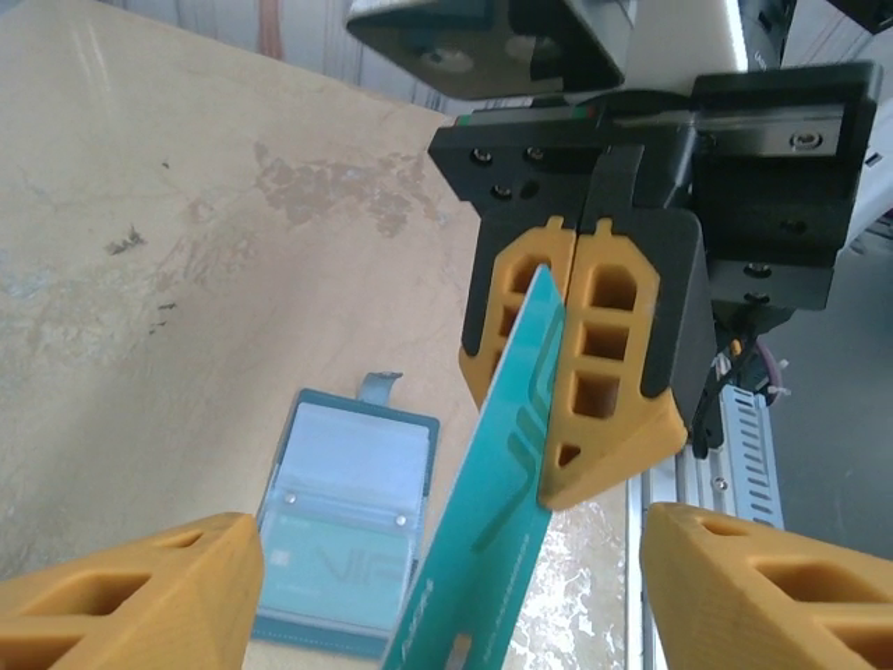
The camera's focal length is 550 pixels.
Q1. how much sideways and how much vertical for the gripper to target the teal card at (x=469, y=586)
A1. 0.5cm right and 1.5cm down

